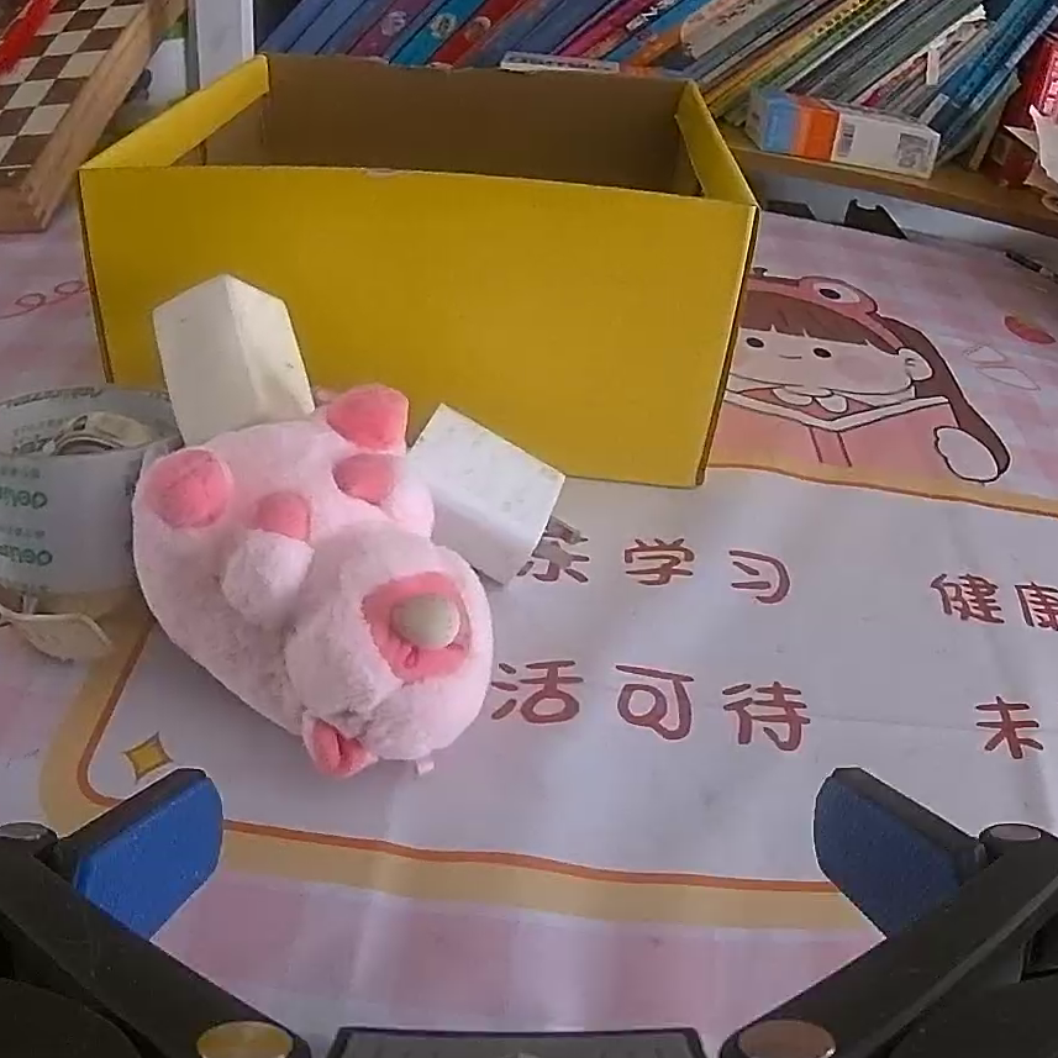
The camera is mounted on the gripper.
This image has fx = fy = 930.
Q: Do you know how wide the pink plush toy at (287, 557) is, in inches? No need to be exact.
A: Roughly 3 in.
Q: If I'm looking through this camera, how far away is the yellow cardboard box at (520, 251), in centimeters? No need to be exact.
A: Roughly 30 cm.
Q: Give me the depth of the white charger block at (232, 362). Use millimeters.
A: Roughly 260 mm.
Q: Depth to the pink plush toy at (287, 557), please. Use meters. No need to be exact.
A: Roughly 0.22 m.
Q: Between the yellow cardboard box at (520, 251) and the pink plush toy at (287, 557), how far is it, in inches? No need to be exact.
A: Roughly 6 in.
